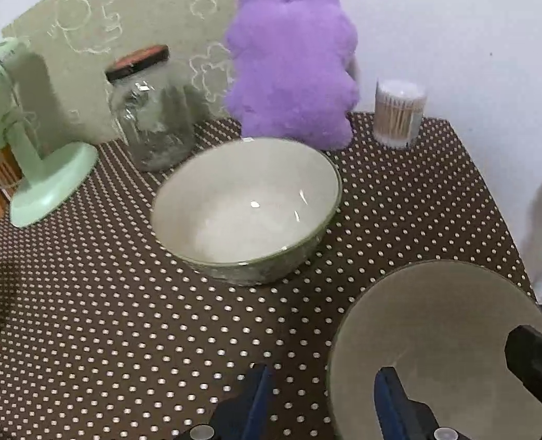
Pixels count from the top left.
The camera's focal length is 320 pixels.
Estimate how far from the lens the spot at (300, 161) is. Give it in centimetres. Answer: 23.3
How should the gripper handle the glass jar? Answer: Hold it gently but securely around its body, since glass can slip and break.
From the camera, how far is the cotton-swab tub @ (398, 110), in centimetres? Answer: 30.6
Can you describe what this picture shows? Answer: Two pale bowls, a glass jar, a purple plush toy and a tub of cotton swabs sit on a dark cloth with white dots, with a light green stand at the left and black gripper parts in the foreground.
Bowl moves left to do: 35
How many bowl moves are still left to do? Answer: There are 35 bowl moves left to do.
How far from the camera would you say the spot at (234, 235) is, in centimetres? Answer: 23.8
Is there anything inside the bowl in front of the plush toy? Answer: No, that bowl is empty.
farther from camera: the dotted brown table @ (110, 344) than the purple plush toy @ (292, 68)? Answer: no
